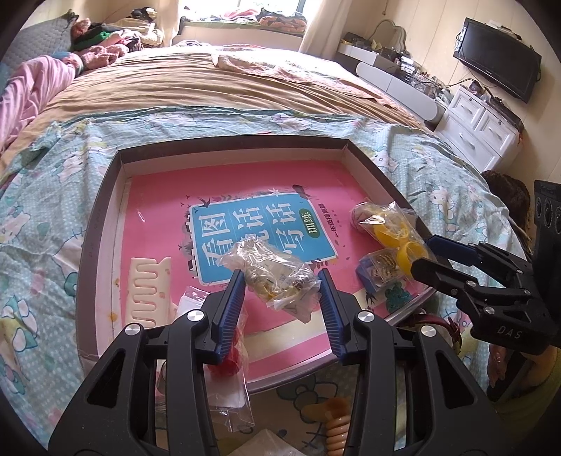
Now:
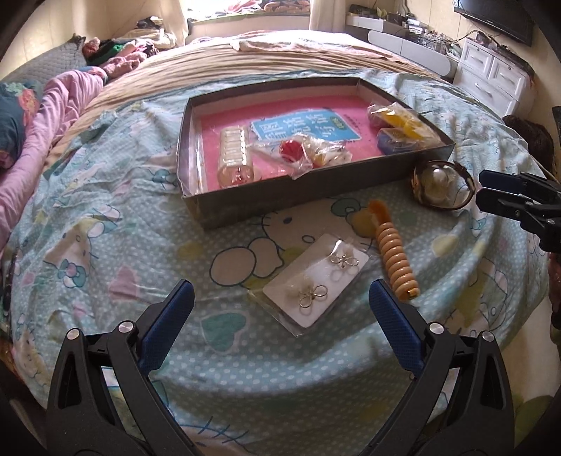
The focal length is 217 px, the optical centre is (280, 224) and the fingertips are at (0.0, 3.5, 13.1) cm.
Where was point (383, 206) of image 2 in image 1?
[344, 403]
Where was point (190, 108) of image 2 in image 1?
[117, 167]
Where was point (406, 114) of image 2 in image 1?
[405, 231]
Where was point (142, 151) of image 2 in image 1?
[58, 225]
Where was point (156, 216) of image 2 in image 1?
[72, 353]
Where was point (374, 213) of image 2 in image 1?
[330, 410]
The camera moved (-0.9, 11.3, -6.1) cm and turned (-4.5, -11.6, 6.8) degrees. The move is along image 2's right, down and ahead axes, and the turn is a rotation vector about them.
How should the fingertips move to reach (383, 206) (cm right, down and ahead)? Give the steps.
In image 1: (344, 403)
Lens distortion: too large to triangulate
Depth ≈ 15.5 cm
Right of the camera ≈ 8.0 cm
Down from the camera ≈ -1.4 cm
Offset = (right, down, depth) − fingertips = (8.0, -1.4, 15.5) − (0.0, 3.5, 13.1) = (8.0, -4.9, 2.4) cm
Between the fingers? no
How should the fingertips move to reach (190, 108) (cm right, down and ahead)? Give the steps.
In image 1: (117, 167)
Lens distortion: too large to triangulate
Depth ≈ 25.6 cm
Right of the camera ≈ -12.8 cm
Down from the camera ≈ -16.4 cm
Offset = (right, down, depth) − fingertips = (-12.8, -16.4, 25.6) − (0.0, 3.5, 13.1) = (-12.8, -19.9, 12.5) cm
Between the fingers? no
